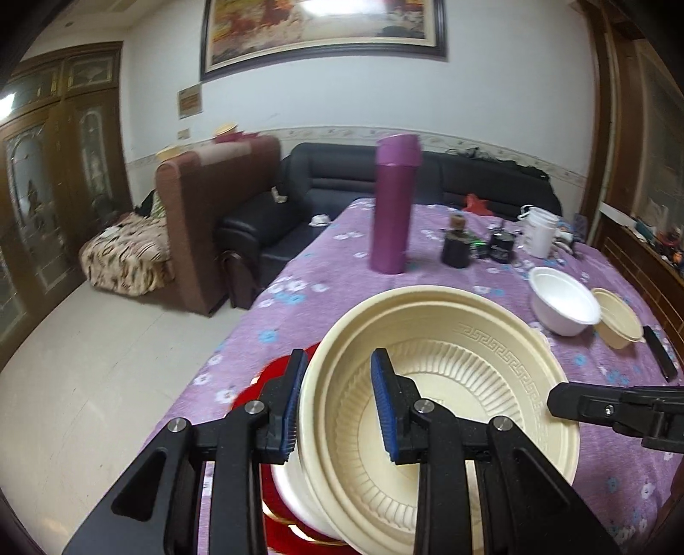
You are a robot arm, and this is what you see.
Q: Estimate the camera-relative 3D coordinates of the white jar. Units: centimeters. Axes: x forward, y left, z up.
A: (48.3, -47.6, 11.9)
Q: Hey, could you tell me where the tall purple flask sits relative to the gripper camera? Give me x, y, z in centimeters, with the axes defined as x forward, y left, z up.
A: (38.4, -8.1, 11.2)
